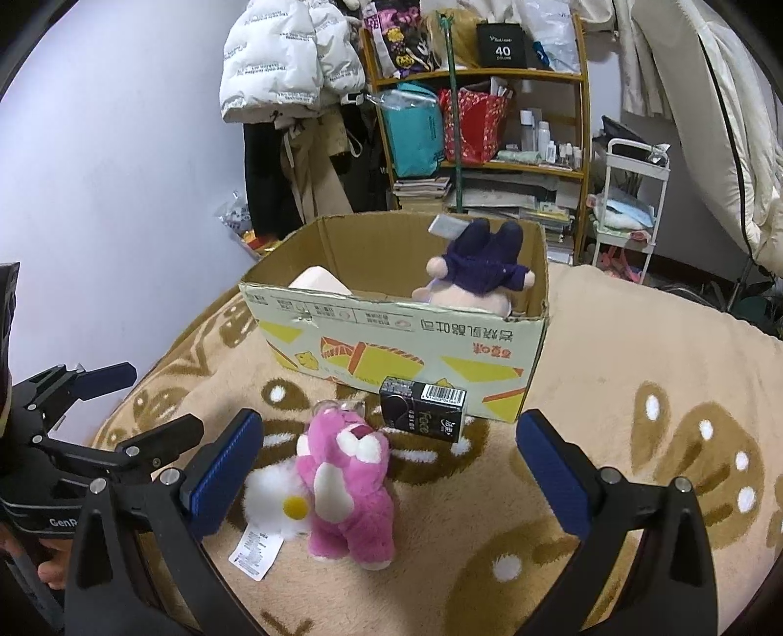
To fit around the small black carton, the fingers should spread 6 centimeters.
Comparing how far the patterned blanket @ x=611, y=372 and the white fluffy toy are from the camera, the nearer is the white fluffy toy.
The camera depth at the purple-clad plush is 16 centimeters.
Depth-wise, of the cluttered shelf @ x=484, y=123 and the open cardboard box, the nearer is the open cardboard box.
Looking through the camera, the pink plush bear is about 17 centimeters away.
